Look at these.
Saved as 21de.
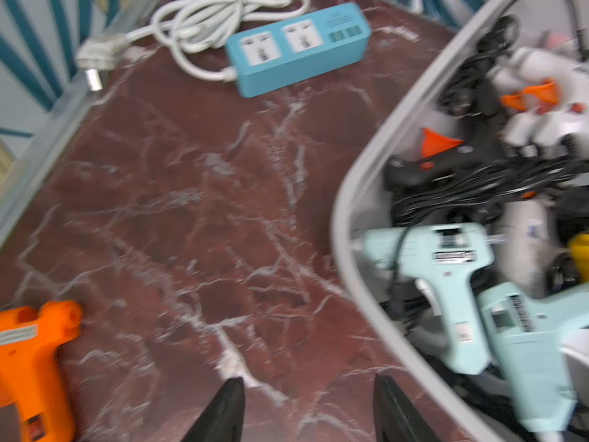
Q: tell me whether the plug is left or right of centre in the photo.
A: left
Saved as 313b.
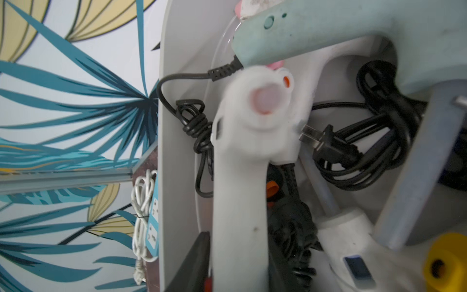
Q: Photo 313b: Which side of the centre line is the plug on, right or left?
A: right
